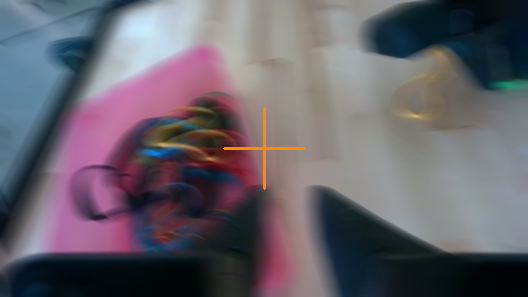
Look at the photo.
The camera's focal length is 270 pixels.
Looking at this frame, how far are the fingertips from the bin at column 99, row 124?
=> 31.2 cm.
